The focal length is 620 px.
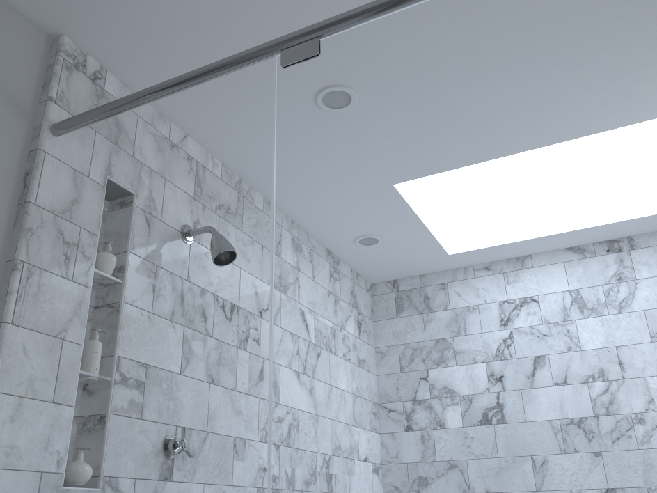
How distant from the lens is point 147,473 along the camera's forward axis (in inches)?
162

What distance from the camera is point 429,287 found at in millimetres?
6152

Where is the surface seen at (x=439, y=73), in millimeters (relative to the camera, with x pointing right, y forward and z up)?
(973, 5411, 1516)

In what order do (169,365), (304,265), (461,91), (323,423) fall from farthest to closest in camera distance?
(304,265), (461,91), (323,423), (169,365)

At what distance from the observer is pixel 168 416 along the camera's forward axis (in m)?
4.42

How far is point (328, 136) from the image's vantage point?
5721 mm

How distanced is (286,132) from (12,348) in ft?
14.9

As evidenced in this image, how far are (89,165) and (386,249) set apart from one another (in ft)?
9.46

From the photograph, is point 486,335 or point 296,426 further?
point 486,335

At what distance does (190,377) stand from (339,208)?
2.17 meters

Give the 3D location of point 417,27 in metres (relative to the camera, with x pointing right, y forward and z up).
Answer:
(0.78, 5.40, 1.92)

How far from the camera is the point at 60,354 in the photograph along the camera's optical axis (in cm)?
454

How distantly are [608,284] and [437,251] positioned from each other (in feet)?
5.05

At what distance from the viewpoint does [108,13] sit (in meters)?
1.75

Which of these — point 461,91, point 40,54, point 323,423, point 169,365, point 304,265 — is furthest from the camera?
point 304,265

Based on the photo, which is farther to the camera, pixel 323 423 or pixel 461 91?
pixel 461 91

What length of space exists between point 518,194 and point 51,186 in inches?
171

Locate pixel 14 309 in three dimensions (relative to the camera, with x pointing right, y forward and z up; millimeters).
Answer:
(-760, 1486, -153)

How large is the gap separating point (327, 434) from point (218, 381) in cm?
99

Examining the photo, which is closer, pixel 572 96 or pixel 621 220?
pixel 572 96

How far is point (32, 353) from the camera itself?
4.51 meters

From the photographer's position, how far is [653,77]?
4950mm

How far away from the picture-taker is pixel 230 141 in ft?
19.3
